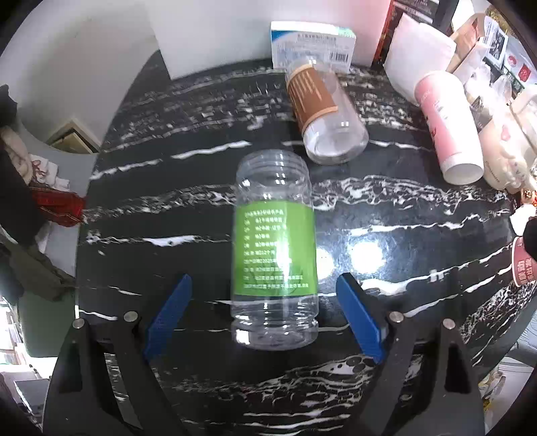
The jar at <274, 248> width?
0.054 m.
Please tell me the depth of the black marbled bench at <168, 201> as seen from the camera.
0.201 m.
How far away from the viewer does the jar at <274, 248> sit?
0.119 m.
Please give distance of the jar at <274, 248> from the black marbled bench at <168, 201>.
0.139 m.
